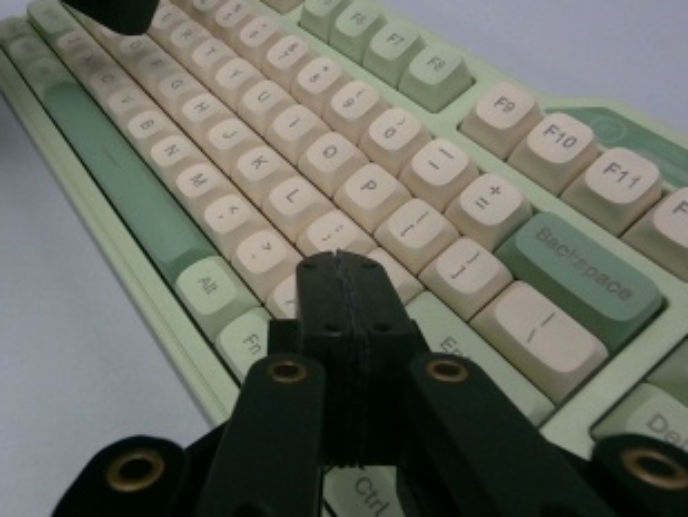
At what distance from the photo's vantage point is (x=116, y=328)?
16.3cm

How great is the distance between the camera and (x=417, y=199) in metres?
0.144

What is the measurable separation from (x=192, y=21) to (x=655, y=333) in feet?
0.658

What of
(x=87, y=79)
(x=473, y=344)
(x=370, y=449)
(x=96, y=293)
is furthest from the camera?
(x=87, y=79)

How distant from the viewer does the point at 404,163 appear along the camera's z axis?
0.153 meters

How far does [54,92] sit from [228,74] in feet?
0.261

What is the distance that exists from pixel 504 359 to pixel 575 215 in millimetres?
47

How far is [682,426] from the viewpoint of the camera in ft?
0.357

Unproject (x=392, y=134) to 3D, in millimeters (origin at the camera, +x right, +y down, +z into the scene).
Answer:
(15, -39, 154)

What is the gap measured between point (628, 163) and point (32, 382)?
0.194 m

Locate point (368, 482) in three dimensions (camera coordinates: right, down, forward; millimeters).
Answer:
(5, 46, 101)

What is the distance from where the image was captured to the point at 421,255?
13.7 cm

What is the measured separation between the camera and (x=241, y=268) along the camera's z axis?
141 millimetres

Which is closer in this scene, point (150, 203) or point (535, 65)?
point (150, 203)

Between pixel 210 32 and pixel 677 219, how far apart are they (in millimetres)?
178

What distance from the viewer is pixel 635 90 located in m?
0.199

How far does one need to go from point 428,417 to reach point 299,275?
4.3cm

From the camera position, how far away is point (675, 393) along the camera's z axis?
11.3 cm

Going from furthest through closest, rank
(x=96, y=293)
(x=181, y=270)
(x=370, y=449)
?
(x=96, y=293), (x=181, y=270), (x=370, y=449)

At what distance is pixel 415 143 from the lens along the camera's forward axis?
152 mm

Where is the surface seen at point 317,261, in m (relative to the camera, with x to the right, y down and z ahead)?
(-0.006, 0.001, 0.104)

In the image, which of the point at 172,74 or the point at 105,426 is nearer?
the point at 105,426

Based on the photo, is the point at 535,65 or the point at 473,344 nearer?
the point at 473,344
